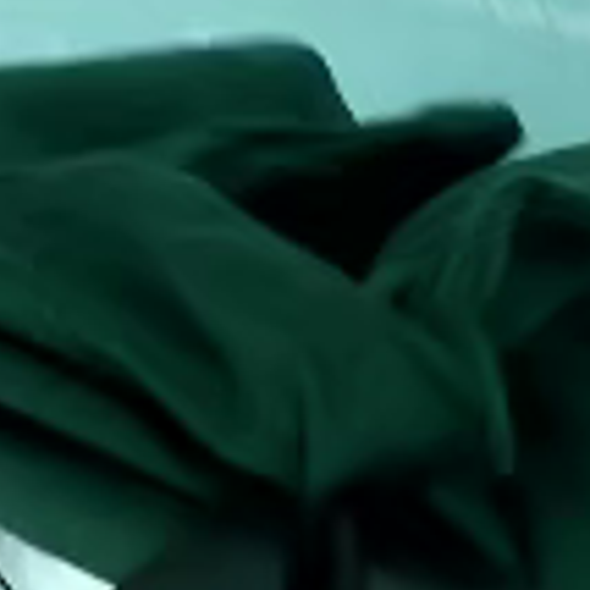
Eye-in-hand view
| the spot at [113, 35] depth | 68.8 centimeters |
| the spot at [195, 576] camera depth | 14.5 centimeters |
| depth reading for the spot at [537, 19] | 53.5 centimeters |
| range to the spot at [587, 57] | 52.1 centimeters |
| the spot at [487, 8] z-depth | 55.0 centimeters |
